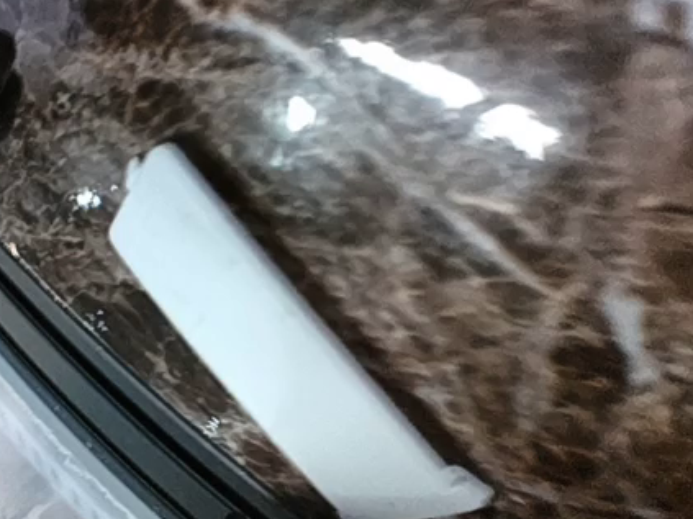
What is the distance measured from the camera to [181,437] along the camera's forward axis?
4.17 inches

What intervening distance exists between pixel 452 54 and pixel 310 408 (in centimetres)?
5.0

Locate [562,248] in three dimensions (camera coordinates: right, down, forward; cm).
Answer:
(2.0, -0.1, 4.9)

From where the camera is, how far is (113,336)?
0.335 ft

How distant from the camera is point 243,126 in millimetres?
61

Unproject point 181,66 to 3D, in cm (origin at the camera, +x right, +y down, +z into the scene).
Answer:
(-1.9, -2.3, 6.2)

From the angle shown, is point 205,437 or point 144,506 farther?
point 144,506

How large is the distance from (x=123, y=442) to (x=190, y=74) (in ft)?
0.330

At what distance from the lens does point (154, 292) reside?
0.266ft

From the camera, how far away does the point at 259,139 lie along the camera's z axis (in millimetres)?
61

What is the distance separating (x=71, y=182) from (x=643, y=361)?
8.7 cm

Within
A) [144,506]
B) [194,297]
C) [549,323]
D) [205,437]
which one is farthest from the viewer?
[144,506]

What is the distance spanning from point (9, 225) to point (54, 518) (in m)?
0.195

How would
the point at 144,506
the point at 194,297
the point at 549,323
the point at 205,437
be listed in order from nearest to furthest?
the point at 549,323 < the point at 194,297 < the point at 205,437 < the point at 144,506

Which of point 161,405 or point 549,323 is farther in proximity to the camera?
point 161,405

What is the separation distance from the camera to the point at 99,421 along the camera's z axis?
0.423ft

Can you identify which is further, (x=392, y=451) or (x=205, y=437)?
(x=205, y=437)

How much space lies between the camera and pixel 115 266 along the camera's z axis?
0.294 feet

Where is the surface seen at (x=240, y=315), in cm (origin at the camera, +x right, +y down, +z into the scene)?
(-1.4, 0.7, 7.3)

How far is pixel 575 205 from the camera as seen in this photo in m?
0.046

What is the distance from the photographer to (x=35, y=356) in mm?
134

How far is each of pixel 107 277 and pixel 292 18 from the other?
0.203ft
